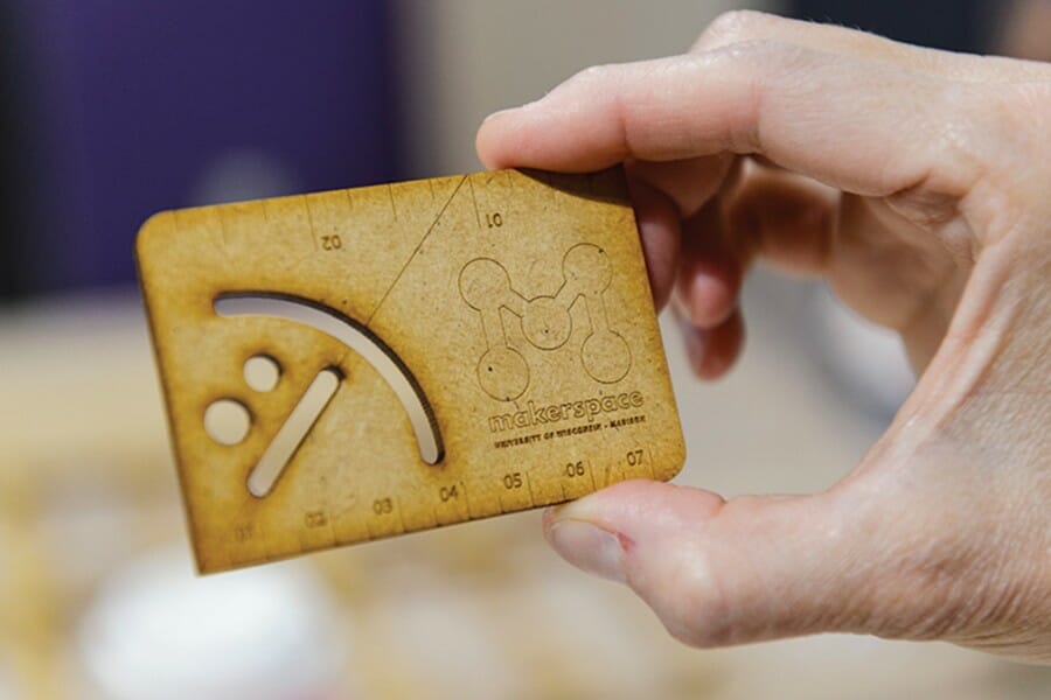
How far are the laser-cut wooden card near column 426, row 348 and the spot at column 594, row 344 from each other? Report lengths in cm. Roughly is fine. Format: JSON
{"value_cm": 3}
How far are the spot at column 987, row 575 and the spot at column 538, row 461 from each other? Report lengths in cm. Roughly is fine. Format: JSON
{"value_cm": 7}
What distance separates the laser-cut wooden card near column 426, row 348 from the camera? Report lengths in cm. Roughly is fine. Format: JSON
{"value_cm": 27}
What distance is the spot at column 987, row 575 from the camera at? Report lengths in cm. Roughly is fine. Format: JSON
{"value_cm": 26}
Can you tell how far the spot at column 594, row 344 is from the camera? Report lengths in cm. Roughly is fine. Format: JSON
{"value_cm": 28}
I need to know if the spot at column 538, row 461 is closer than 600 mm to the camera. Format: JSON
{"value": true}
